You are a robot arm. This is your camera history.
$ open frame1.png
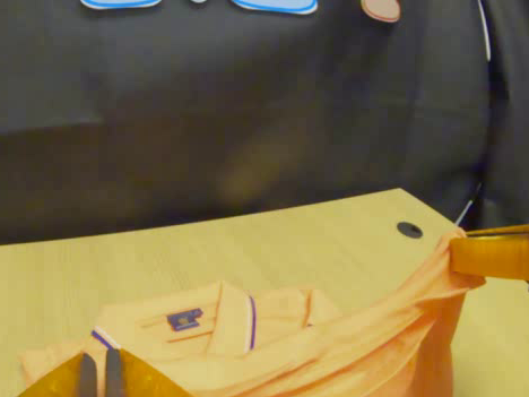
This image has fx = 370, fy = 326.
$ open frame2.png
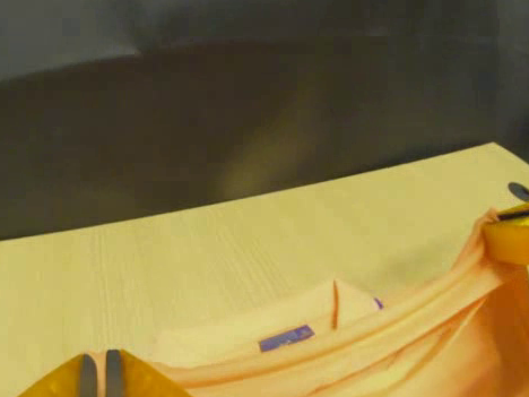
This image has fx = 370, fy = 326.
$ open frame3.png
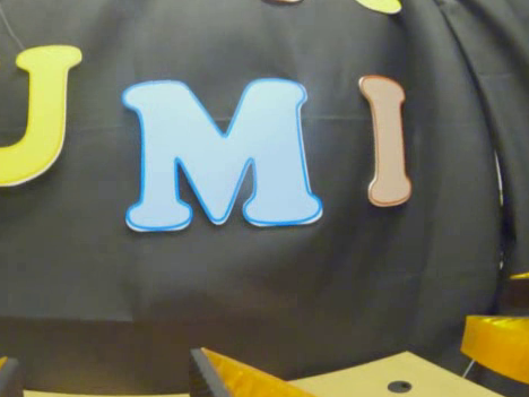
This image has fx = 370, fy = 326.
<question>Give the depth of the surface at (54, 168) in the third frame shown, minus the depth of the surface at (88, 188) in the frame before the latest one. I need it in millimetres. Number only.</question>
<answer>236</answer>
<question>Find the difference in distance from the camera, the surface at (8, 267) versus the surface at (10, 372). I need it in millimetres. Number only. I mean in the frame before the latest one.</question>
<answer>93</answer>
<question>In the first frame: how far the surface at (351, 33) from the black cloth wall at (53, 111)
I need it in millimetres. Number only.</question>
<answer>524</answer>
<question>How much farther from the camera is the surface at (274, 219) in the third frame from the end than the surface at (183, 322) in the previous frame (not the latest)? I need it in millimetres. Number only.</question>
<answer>389</answer>
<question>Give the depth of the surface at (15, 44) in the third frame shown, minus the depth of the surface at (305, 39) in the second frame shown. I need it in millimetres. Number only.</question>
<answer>216</answer>
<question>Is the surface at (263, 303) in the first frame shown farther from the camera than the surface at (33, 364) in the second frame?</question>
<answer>yes</answer>
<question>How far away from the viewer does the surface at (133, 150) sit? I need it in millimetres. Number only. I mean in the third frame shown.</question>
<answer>624</answer>
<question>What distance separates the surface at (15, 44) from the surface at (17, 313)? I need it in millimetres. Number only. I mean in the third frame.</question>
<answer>635</answer>
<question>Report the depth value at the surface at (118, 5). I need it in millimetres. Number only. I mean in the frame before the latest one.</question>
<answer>250</answer>
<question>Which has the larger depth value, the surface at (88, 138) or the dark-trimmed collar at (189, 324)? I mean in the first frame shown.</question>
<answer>surface at (88, 138)</answer>
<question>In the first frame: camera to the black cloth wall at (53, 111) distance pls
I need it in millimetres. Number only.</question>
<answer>398</answer>
